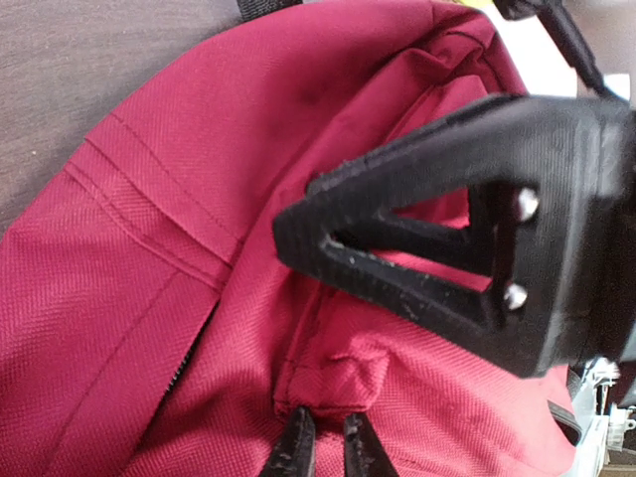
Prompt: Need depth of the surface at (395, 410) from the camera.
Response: 8.5 centimeters.

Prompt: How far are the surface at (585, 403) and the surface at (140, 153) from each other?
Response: 82.1 centimeters.

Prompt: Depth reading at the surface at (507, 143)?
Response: 5.3 centimeters.

